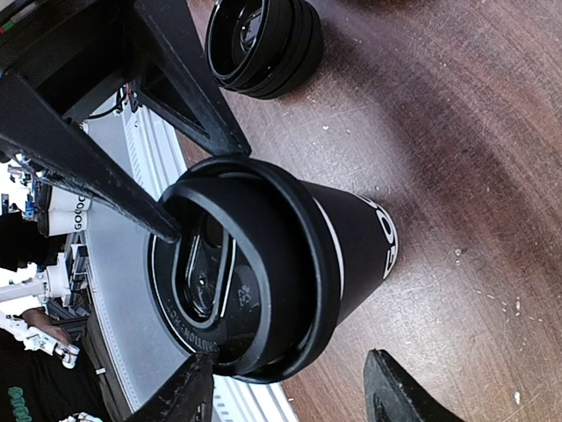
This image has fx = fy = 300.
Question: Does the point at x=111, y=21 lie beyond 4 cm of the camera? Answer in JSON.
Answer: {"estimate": true}

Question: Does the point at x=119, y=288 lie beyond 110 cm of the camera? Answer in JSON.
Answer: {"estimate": false}

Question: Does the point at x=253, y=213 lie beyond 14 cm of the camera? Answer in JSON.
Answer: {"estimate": false}

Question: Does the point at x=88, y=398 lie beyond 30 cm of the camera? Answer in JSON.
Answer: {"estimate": true}

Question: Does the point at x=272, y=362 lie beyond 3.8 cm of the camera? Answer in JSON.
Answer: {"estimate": true}

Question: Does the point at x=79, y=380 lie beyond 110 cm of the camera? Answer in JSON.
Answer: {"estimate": false}

